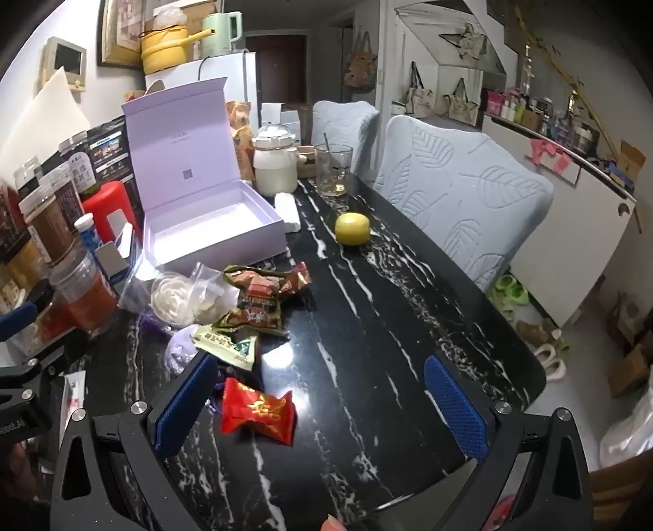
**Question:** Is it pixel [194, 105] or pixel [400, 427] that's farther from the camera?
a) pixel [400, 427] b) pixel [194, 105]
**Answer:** b

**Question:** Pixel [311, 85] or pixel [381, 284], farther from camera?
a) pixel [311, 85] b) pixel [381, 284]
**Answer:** a

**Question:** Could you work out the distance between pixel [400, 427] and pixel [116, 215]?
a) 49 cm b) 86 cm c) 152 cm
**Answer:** a

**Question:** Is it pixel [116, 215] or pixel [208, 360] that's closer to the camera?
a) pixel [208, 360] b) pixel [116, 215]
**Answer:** a

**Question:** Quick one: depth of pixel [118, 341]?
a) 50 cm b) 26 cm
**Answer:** b

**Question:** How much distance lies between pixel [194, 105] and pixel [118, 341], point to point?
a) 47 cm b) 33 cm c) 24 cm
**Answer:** a

